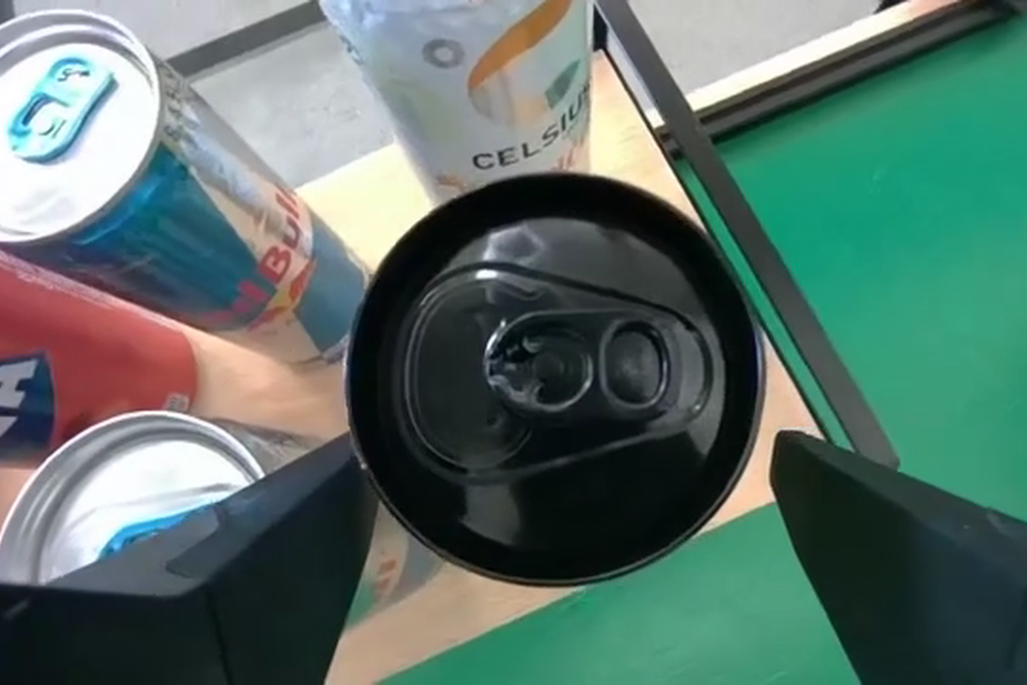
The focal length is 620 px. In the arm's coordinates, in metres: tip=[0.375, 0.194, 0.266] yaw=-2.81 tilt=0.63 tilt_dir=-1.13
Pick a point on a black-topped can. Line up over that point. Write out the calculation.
Black-topped can: at (556, 371)
Going straight down, the gripper lands at: (579, 456)
Error right in the picture ≈ -0.003 m
Error up in the picture ≈ 0.010 m
Picture right, in the arm's axes = (cos(yaw), sin(yaw)) = (cos(-2.81), sin(-2.81)) = (-0.946, -0.326)
Picture up, in the arm's axes = (-sin(yaw), cos(yaw)) = (0.326, -0.946)
Move = error right × picture right + error up × picture up = -0.003 × (-0.946, -0.326) + 0.010 × (0.326, -0.946) = (0.006, -0.008) m
Target = tip + move = (0.375, 0.194) + (0.006, -0.008) = (0.381, 0.186) m
Length of the move = √(0.006² + (-0.008)²) = 0.010 m
Lined up to begin with (within 0.02 m)? 0.010 < 0.02, so yes
